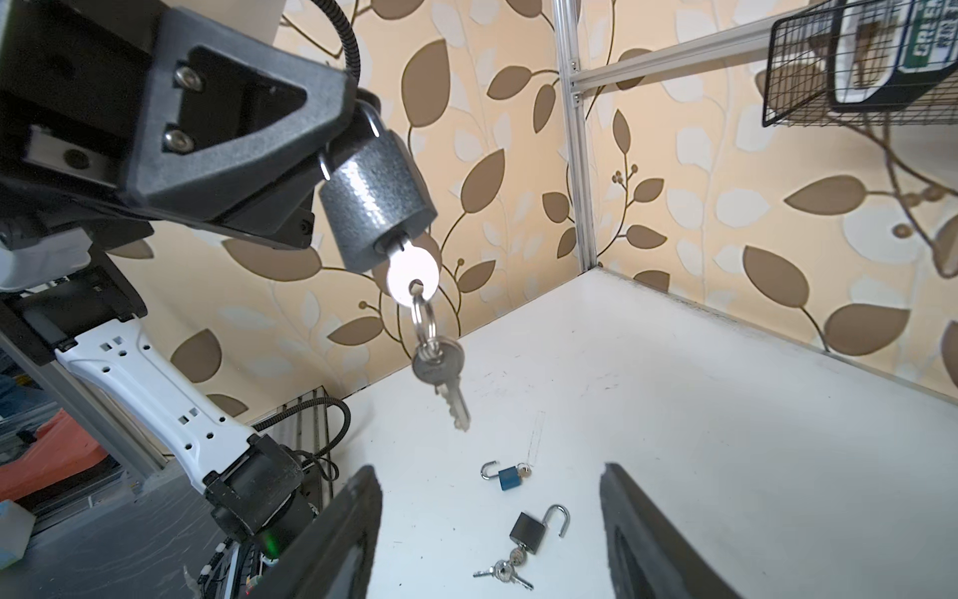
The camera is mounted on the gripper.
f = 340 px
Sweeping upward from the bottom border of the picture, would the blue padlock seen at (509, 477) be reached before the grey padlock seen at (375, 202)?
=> yes
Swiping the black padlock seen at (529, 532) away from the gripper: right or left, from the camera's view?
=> right
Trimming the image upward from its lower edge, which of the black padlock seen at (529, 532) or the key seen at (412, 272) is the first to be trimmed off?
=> the black padlock
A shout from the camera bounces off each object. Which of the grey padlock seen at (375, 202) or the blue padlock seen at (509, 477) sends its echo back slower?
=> the blue padlock
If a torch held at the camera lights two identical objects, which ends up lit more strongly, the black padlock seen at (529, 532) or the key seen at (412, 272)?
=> the key
